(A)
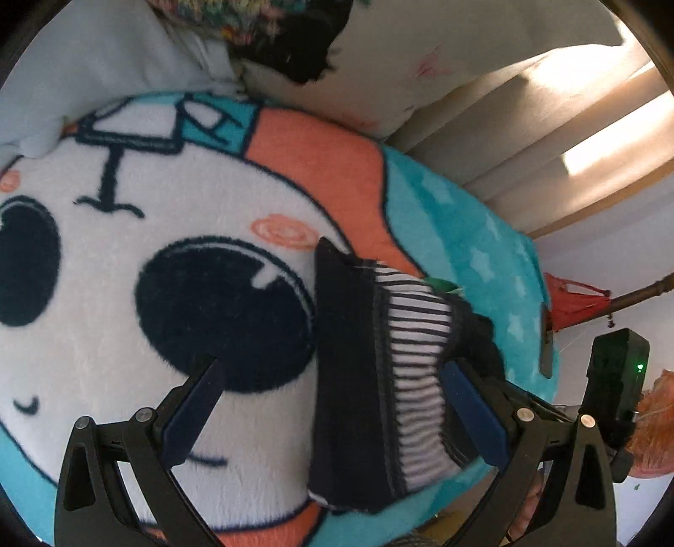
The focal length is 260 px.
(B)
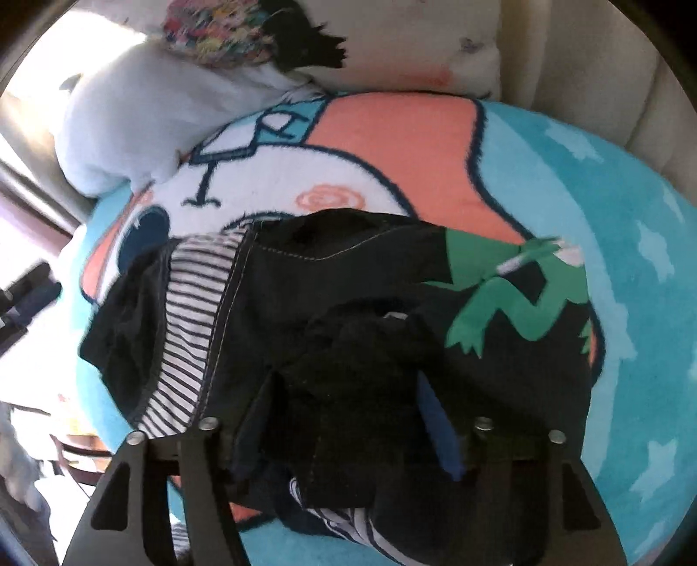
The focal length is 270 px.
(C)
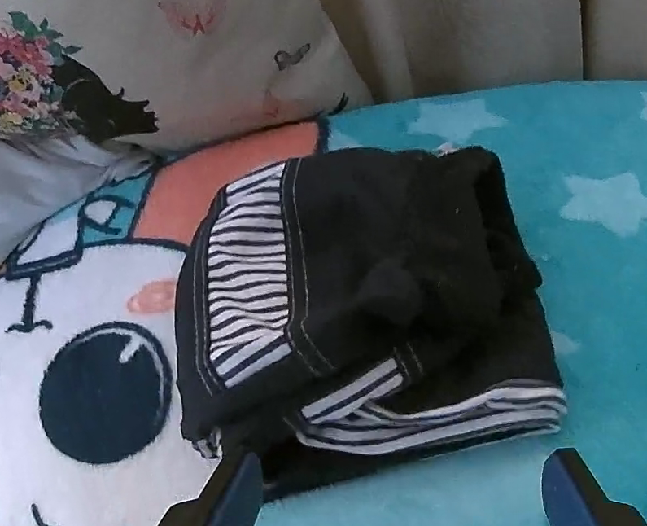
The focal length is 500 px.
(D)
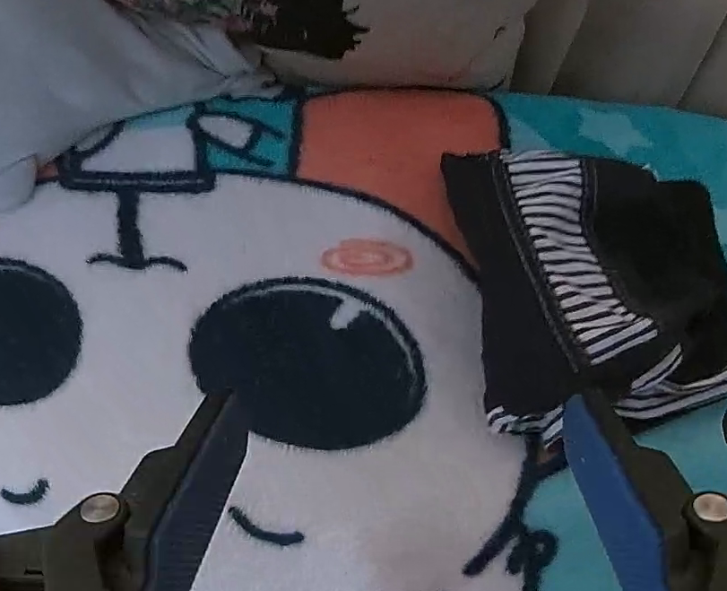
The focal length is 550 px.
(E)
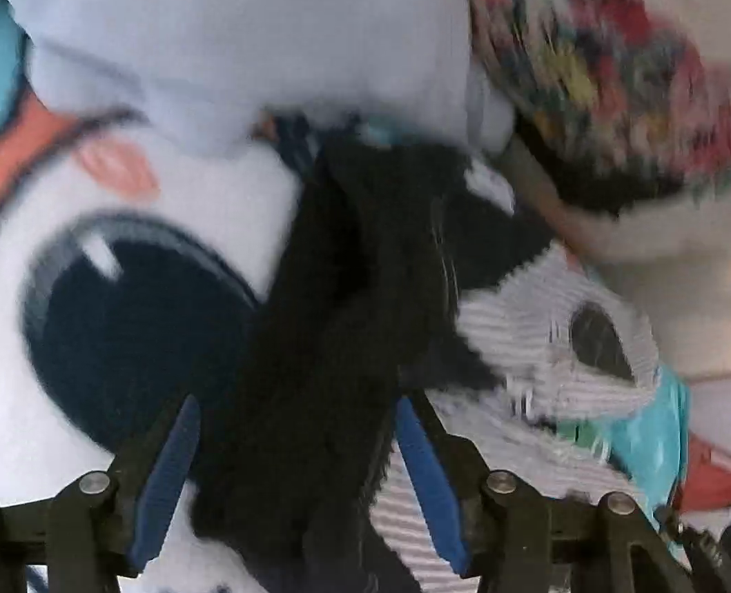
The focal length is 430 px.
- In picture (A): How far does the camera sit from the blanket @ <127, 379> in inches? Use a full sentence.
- The z-distance from the camera to the blanket @ <127, 379> is 3.7 inches.
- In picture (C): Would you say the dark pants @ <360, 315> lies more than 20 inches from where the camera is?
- no
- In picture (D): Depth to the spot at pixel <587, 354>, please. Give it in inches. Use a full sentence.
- In camera coordinates, the spot at pixel <587, 354> has a depth of 8.4 inches.
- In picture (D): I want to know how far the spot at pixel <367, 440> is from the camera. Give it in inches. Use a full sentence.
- The z-distance from the camera to the spot at pixel <367, 440> is 9.4 inches.
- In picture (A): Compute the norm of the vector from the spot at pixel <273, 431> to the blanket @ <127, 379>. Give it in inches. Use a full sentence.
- The estimated distance from the blanket @ <127, 379> to the spot at pixel <273, 431> is 3.4 inches.
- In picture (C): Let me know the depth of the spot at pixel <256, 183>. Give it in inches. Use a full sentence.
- The distance between the lens and the spot at pixel <256, 183> is 9.3 inches.
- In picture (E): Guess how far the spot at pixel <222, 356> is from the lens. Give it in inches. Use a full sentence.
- The camera is separated from the spot at pixel <222, 356> by 5.9 inches.
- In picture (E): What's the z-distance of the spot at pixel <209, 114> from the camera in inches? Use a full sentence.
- The spot at pixel <209, 114> lies at roughly 6.2 inches from the camera.
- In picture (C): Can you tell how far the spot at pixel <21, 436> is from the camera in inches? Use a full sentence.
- From the lens, the spot at pixel <21, 436> is about 10.2 inches away.
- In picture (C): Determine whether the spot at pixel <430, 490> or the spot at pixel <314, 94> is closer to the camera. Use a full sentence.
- In the depth comparison of the spot at pixel <430, 490> and the spot at pixel <314, 94>, the closer one is the spot at pixel <430, 490>.
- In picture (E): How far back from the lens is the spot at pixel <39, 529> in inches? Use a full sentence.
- The camera sees the spot at pixel <39, 529> at a depth of 2.1 inches.
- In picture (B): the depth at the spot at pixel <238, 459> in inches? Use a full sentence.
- Seen from the camera, the spot at pixel <238, 459> lies at a depth of 2.3 inches.
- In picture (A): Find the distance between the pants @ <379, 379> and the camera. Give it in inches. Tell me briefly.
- The pants @ <379, 379> appear at a camera distance of 4.4 inches.
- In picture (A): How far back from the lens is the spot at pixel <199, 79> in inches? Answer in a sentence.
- The distance from the camera to the spot at pixel <199, 79> comes out to 5.6 inches.
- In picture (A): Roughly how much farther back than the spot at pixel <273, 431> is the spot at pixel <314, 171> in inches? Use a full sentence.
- Taking the spot at pixel <273, 431> as the reference, the spot at pixel <314, 171> is farther away by 2.7 inches.
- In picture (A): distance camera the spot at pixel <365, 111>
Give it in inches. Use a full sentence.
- Measured from the camera, the spot at pixel <365, 111> is 7.8 inches away.
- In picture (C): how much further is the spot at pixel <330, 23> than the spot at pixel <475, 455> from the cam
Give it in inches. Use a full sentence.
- From the viewpoint, the spot at pixel <330, 23> is farther than the spot at pixel <475, 455> by approximately 5.3 inches.
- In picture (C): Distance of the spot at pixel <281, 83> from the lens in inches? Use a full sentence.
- The camera sees the spot at pixel <281, 83> at a depth of 12.7 inches.
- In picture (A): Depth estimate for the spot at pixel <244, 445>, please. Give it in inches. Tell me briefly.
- The depth of the spot at pixel <244, 445> is 4.5 inches.
